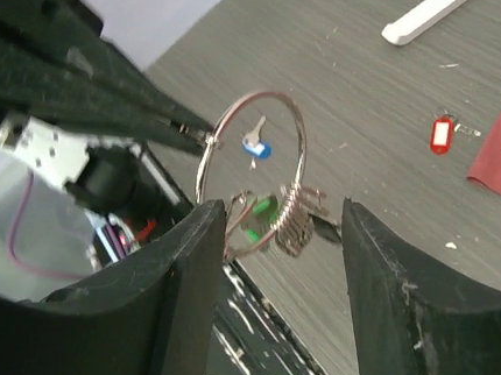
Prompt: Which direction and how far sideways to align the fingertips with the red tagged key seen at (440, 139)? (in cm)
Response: Looks like 18.5 cm to the right.

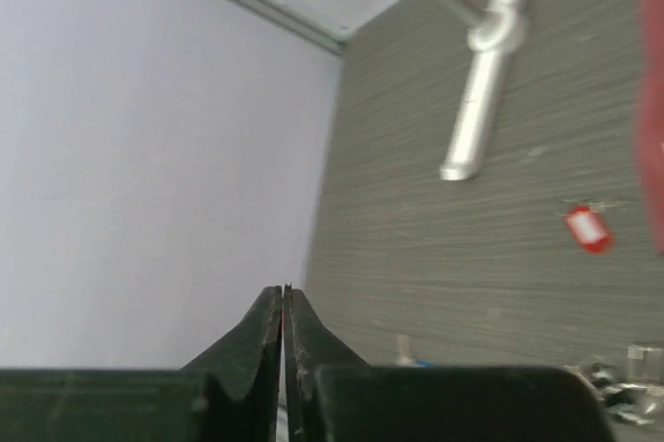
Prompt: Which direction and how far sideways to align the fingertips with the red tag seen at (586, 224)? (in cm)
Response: Looks like 27.4 cm to the right.

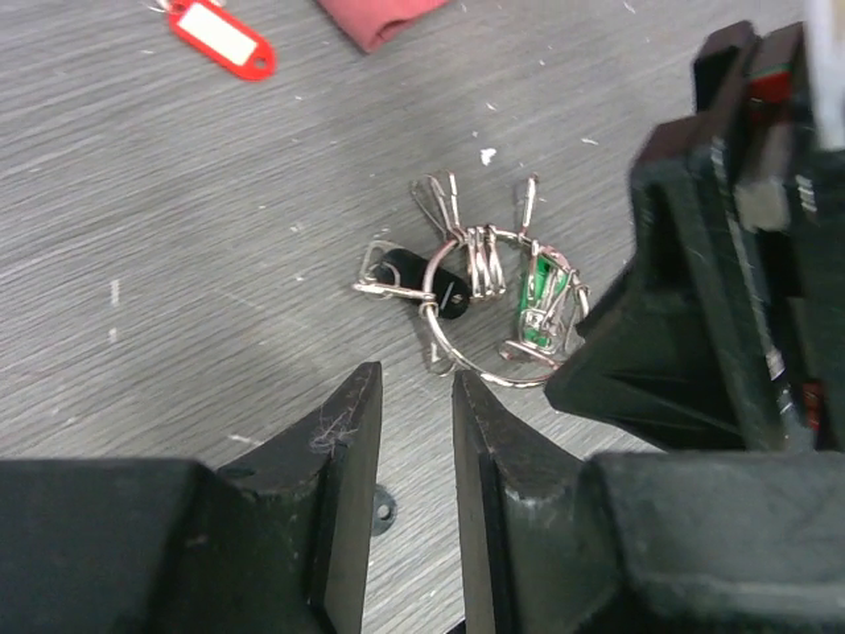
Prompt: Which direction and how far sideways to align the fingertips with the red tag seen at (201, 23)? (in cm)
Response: Looks like 9.6 cm to the left.

